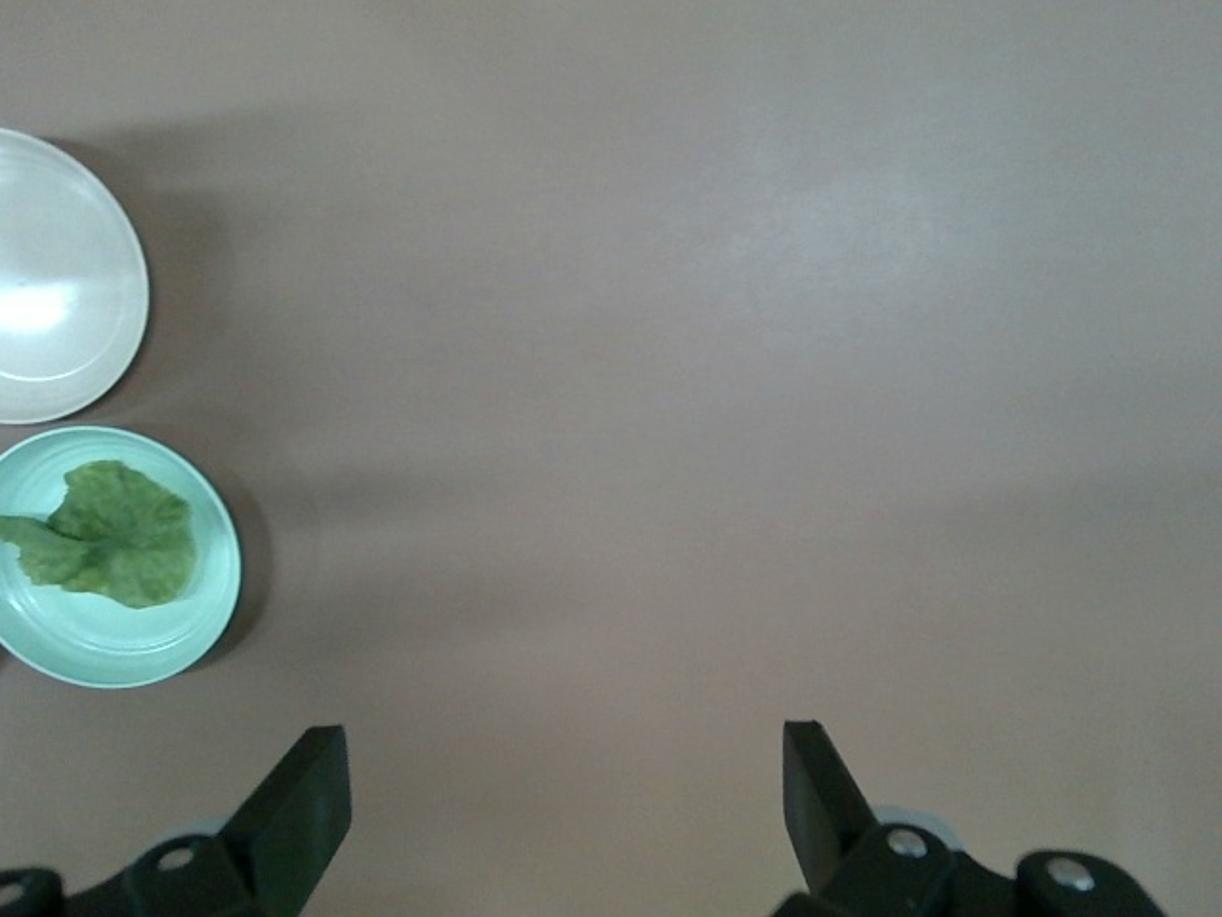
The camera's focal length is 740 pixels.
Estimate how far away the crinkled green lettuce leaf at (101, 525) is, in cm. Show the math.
Actual size ~ 10.2 cm
Opposite edges: (85, 591), (117, 462)
Size in the image = sqrt((117 - 85)**2 + (591 - 462)**2) = 133 px
Distance = focal length * actual size / size in the image = 740 * 10.2 / 133 = 56.8 cm
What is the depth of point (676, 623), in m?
0.579
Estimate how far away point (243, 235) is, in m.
0.526
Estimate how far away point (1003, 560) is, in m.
0.580
